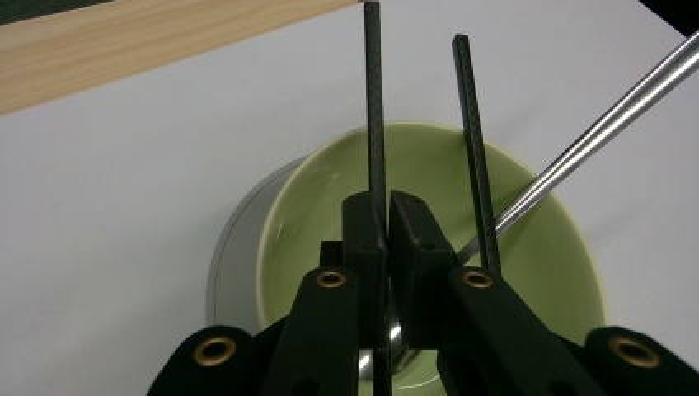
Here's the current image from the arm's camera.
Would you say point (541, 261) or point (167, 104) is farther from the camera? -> point (167, 104)
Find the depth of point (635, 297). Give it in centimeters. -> 20.8
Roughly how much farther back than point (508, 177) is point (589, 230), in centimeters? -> 7.5
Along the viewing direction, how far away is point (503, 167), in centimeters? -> 14.8
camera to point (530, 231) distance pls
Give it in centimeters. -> 15.2
